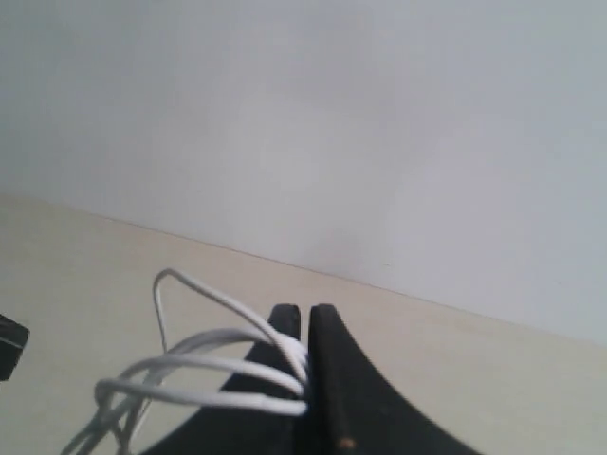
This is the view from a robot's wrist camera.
Q: Work out which of pixel (487,260) and pixel (65,165) is closer to the camera.
A: Pixel (487,260).
Q: Work out which of pixel (326,300) and pixel (383,121) is closer to the camera.
A: Pixel (383,121).
Q: Work out which of pixel (26,257) and pixel (319,52) is closer to the camera.
A: Pixel (319,52).
